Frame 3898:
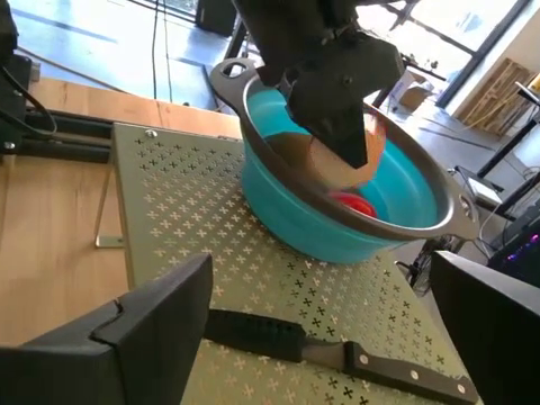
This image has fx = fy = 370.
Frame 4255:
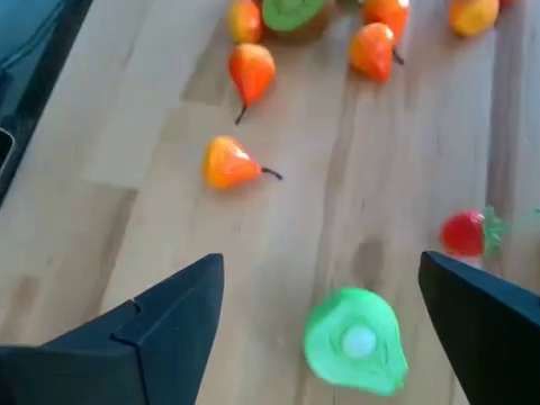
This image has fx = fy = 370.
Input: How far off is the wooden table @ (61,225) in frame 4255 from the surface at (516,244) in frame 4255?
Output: 28.5 centimeters
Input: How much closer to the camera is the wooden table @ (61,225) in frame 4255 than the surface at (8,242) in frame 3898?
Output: 11.5 centimeters
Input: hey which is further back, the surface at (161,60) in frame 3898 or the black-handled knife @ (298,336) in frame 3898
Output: the surface at (161,60) in frame 3898
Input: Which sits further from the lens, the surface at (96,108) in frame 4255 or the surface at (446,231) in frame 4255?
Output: the surface at (96,108) in frame 4255
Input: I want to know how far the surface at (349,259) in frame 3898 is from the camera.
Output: 27.3 centimeters
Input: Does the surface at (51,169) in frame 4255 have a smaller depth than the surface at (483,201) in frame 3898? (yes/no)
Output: yes
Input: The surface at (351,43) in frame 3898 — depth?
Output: 19.5 centimeters
